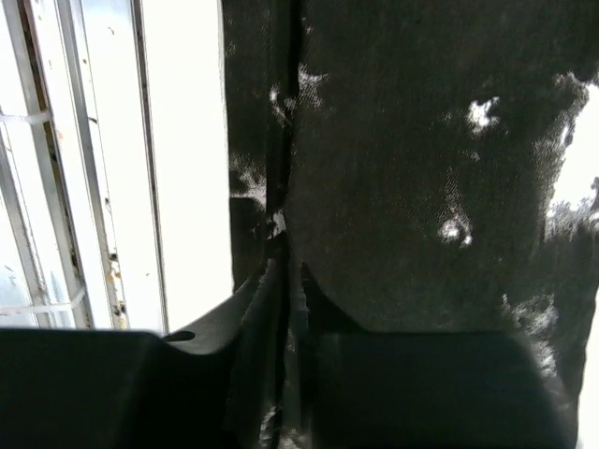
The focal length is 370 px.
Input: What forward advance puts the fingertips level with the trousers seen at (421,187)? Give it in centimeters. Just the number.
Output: 4.1
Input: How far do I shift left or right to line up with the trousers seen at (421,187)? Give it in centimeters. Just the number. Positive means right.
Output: +6.2
